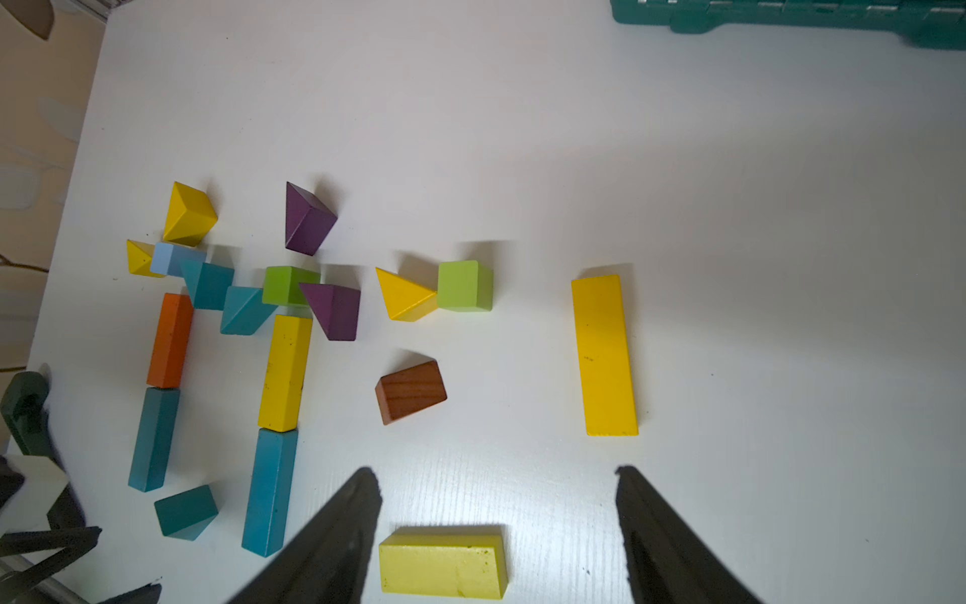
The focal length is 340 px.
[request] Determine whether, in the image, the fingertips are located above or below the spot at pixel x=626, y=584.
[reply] The fingertips appear above the spot at pixel x=626, y=584 in the image.
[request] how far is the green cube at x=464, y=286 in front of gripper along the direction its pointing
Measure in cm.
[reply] Something like 14.3 cm.
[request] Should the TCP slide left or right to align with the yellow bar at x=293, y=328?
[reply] Left for the yellow bar at x=293, y=328.
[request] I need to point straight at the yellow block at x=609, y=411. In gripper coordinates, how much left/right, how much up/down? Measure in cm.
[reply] The gripper should go 7.0 cm to the right and 6.1 cm down.
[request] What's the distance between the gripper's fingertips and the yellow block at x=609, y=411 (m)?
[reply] It's 0.130 m.
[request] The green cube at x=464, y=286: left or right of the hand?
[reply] It's left for the green cube at x=464, y=286.
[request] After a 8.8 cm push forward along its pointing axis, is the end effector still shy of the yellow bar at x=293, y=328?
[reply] Yes
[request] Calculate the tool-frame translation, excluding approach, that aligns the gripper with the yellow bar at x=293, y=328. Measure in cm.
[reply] To line the gripper up with the yellow bar at x=293, y=328 in its own frame, it should move 17.4 cm to the left and 6.7 cm down.
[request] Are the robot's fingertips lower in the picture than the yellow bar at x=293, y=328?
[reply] Yes.
